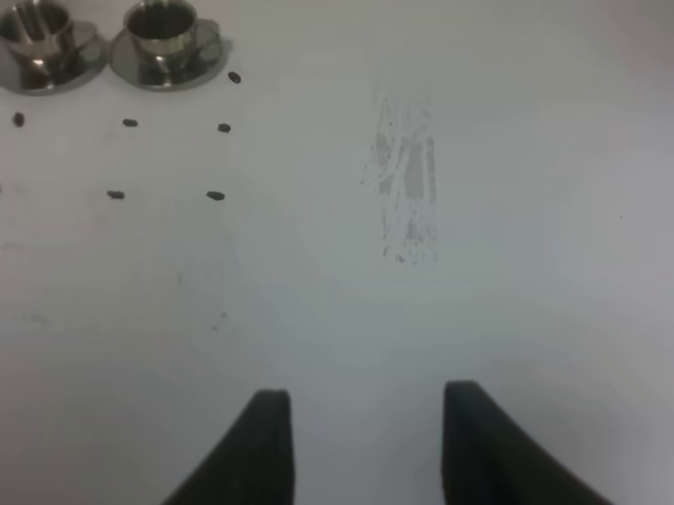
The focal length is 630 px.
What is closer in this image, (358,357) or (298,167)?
(358,357)

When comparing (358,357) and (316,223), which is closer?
(358,357)

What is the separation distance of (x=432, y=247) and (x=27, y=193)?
290 mm

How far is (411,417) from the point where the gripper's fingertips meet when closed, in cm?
25.6

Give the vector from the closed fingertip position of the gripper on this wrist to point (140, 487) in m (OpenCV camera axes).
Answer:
(-0.106, 0.090, 0.216)

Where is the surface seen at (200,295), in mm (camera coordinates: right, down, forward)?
(-87, 25, 411)

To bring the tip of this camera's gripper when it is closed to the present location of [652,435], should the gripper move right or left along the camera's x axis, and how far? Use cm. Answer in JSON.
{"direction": "right", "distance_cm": 4.4}

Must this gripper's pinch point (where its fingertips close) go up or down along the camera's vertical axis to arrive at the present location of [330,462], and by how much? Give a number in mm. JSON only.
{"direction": "down", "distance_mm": 82}

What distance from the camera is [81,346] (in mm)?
388

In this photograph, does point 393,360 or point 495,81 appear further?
point 495,81

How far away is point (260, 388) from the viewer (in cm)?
37.3

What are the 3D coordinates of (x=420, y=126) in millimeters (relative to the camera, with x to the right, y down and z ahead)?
(68, -103, 504)

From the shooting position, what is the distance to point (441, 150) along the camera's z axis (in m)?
0.489

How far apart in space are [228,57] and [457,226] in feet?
0.837

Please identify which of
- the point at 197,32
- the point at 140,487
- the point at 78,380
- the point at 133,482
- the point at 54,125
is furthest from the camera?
the point at 197,32

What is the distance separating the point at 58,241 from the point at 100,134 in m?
0.103

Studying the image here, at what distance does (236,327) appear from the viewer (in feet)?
1.302

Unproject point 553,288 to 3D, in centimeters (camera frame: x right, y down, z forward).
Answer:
(14.3, 2.1, 41.7)

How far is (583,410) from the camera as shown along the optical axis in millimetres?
369

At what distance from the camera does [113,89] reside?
1.716 feet

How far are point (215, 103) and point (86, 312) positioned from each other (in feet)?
0.671

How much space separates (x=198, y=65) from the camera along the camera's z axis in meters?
0.527

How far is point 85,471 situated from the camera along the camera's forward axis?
9.6 cm

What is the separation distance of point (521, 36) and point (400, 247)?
0.868 feet

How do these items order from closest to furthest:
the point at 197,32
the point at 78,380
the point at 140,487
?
the point at 140,487, the point at 78,380, the point at 197,32

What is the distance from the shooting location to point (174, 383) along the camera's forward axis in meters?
0.375

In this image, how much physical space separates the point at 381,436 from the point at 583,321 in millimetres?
151
